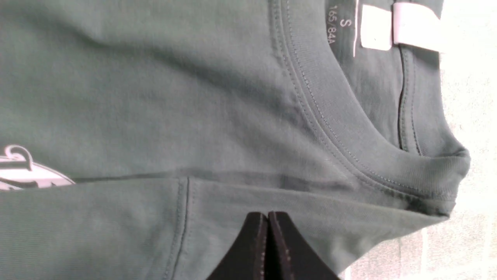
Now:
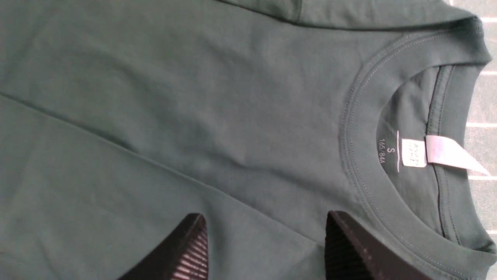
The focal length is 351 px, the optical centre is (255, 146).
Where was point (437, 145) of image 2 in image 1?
[408, 18]
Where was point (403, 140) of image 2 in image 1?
[364, 7]
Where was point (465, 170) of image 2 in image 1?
[437, 55]
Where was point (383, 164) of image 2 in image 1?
[332, 45]
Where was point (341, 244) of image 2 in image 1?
on the gripper
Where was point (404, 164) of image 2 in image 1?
[363, 45]
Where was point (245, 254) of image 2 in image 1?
[117, 192]
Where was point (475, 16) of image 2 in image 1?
out of view
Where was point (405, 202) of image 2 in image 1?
[359, 103]
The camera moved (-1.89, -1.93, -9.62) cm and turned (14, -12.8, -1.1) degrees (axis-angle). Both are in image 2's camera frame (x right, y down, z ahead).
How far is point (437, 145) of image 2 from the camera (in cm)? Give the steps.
In image 1: (408, 18)
Lens distortion: small
Without the rotation = (408, 18) rotated by (-14, 12.8, 1.1) degrees = (502, 103)
Shift in x = 502 − 437 = 65 px
Pixels from centre = 502 − 255 = 247 px
Depth = (focal length × move right − pixels from centre × move ahead) / shift = (351 × (-1.89) − 247 × (-9.62)) / 65 = (-663.39 − (-2376.14)) / 65 = 1712.75 / 65 = 26.4 cm
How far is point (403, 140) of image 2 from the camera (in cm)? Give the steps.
In image 1: (364, 7)
Lens distortion: small
Without the rotation = (364, 7) rotated by (-14, 12.8, 1.1) degrees = (449, 94)
Shift in x = 449 − 403 = 46 px
Pixels from centre = 449 − 255 = 194 px
Depth = (focal length × move right − pixels from centre × move ahead) / shift = (351 × (-1.89) − 194 × (-9.62)) / 46 = (-663.39 − (-1866.28)) / 46 = 1202.89 / 46 = 26.1 cm
